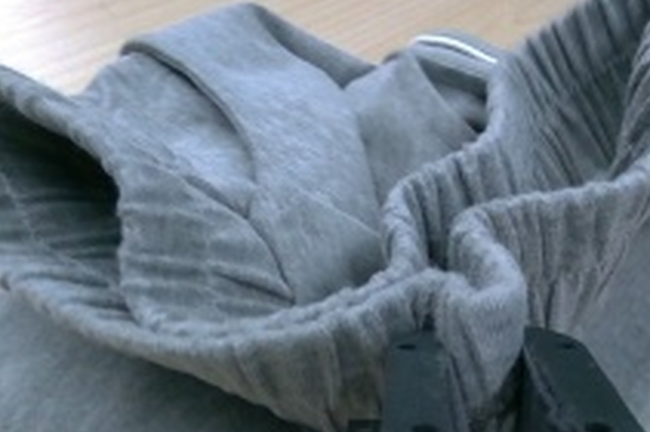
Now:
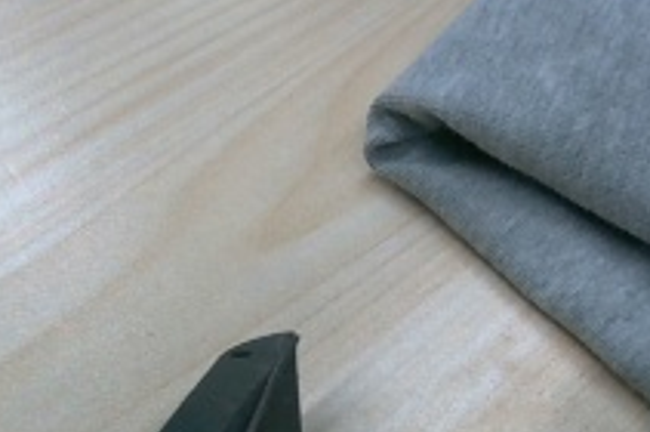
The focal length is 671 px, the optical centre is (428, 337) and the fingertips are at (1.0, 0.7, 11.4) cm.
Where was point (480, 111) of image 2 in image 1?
out of view
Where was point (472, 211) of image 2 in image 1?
out of view
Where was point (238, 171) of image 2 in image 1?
out of view
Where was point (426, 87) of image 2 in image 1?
out of view
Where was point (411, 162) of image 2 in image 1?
out of view
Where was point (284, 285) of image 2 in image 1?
out of view
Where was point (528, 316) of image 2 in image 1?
out of view
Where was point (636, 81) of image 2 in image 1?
[70, 377]
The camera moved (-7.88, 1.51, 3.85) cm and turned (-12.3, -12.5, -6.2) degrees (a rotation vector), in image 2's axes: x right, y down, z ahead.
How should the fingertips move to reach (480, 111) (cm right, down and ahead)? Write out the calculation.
Same point in image 1: out of view, so can't triangulate
Depth ~ 12.0 cm
Right of the camera = (x - centre x) * depth / focal length = (480 - 428) * 12.0 / 671 = 0.9 cm
Down from the camera = (y - centre y) * depth / focal length = (111 - 337) * 12.0 / 671 = -4.0 cm
From the fingertips = (right, down, depth) - fingertips = (0.9, -4.0, 12.0) - (1.0, 0.7, 11.4) = (-0.1, -4.7, 0.6) cm
Would closing now pinch that exact spot? no
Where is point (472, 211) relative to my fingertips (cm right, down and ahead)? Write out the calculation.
Same point in image 1: out of view, so can't triangulate
Depth ~ 12.8 cm
Right of the camera = (x - centre x) * depth / focal length = (472 - 428) * 12.8 / 671 = 0.8 cm
Down from the camera = (y - centre y) * depth / focal length = (211 - 337) * 12.8 / 671 = -2.4 cm
From the fingertips = (right, down, depth) - fingertips = (0.8, -2.4, 12.8) - (1.0, 0.7, 11.4) = (-0.2, -3.1, 1.4) cm
Would closing now pinch that exact spot? no
